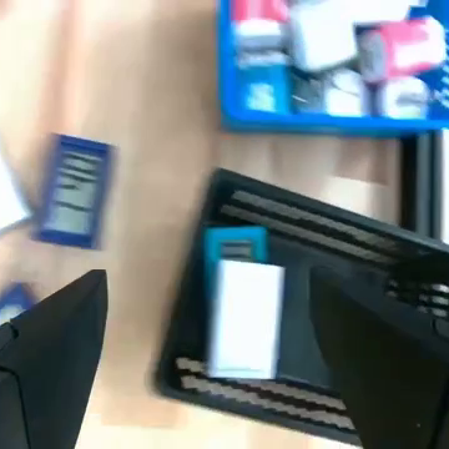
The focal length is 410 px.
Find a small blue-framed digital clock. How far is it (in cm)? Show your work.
Position in the image: (79, 164)
Opposite edges: (65, 245), (83, 140)
Span in the image = √((83 − 65)² + (245 − 140)²) = 107 px
Real span ≈ 6.0 cm
Depth = focal length × real span / span in the image = 410 × 6.0 / 107 = 23.0 cm
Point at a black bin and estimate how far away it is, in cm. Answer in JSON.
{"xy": [403, 263], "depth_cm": 25.2}
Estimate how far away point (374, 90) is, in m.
0.248
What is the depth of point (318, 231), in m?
0.236
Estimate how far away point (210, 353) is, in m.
0.215
